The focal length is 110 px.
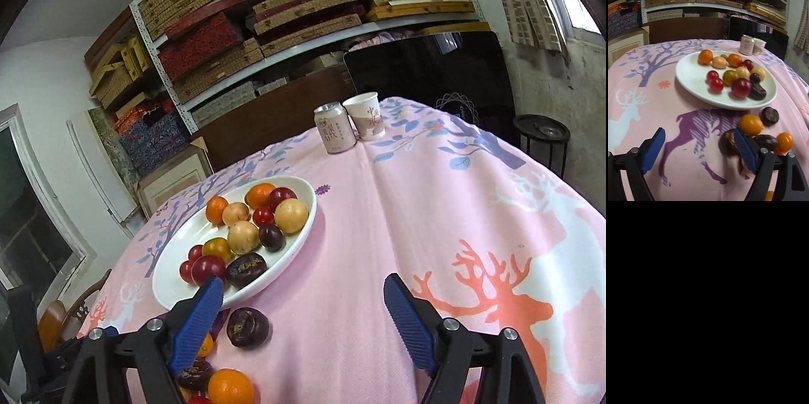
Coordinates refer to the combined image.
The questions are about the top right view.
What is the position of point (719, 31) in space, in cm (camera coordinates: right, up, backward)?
(14.2, 76.9, -99.0)

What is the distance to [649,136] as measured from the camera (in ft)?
0.472

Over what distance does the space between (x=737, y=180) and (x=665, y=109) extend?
17.5cm

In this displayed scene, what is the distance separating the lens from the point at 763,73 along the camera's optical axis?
0.260m

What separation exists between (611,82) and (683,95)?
250 millimetres

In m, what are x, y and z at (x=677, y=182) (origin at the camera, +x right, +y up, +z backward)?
(-0.039, -0.109, -0.103)

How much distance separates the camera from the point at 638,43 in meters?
0.808

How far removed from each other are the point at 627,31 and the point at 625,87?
119.8 centimetres

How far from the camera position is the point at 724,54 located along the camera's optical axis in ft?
1.098

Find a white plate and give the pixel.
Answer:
(690, 85)

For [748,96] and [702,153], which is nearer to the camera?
[702,153]

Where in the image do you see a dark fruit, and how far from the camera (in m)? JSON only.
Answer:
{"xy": [726, 143], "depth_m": 0.136}

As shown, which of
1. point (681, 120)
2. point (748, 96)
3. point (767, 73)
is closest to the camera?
point (681, 120)

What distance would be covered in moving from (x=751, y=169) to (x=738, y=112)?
14.1 cm

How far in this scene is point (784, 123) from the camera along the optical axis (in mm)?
187

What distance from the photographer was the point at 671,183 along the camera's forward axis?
0.101m

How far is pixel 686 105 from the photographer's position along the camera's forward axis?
0.200m

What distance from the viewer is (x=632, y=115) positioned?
0.165 metres

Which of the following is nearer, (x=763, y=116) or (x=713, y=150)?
(x=713, y=150)
